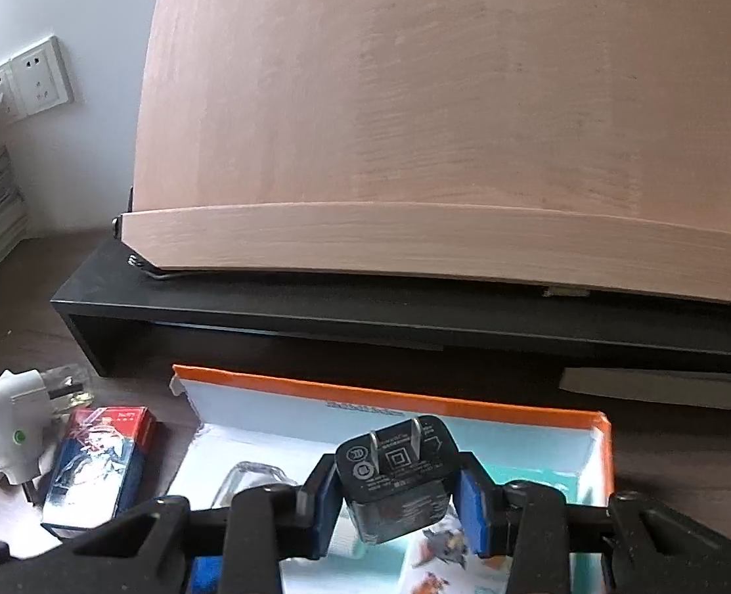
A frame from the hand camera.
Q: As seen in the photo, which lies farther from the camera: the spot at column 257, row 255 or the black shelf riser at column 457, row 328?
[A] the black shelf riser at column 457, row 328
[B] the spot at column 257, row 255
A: B
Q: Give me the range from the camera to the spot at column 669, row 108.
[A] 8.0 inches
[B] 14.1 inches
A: A
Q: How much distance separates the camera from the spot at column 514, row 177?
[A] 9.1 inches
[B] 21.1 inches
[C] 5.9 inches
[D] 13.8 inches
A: A
